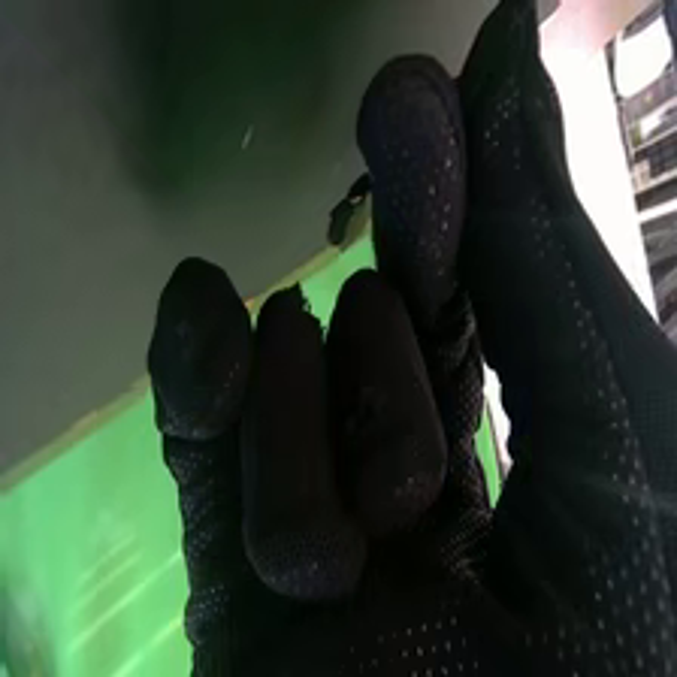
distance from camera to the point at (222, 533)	8.3 cm.
